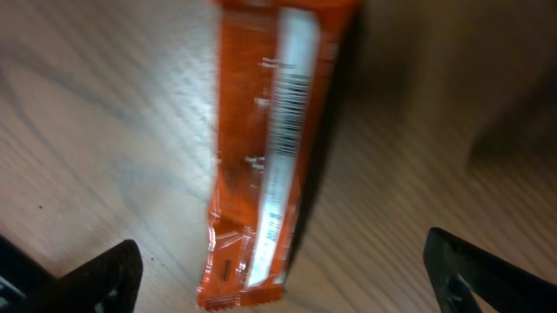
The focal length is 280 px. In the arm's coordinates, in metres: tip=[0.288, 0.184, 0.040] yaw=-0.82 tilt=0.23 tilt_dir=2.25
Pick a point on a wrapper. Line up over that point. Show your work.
Wrapper: pixel (281, 35)
Where the gripper would land: (295, 200)
Gap right in the picture ~ -0.005 m
Gap up in the picture ~ 0.069 m
Picture right, in the arm's axes = (cos(yaw), sin(yaw)) = (cos(-0.82), sin(-0.82)) = (0.682, -0.731)
Picture up, in the arm's axes = (-sin(yaw), cos(yaw)) = (0.731, 0.682)
Move = gap right * picture right + gap up * picture up = -0.005 * (0.682, -0.731) + 0.069 * (0.731, 0.682) = (0.047, 0.051) m
Target = tip + move = (0.288, 0.184) + (0.047, 0.051) = (0.335, 0.235) m
Distance to move = sqrt(0.047**2 + 0.051**2) = 0.069 m
Lined up to begin with (within 0.02 m)? 0.069 >= 0.02, so no
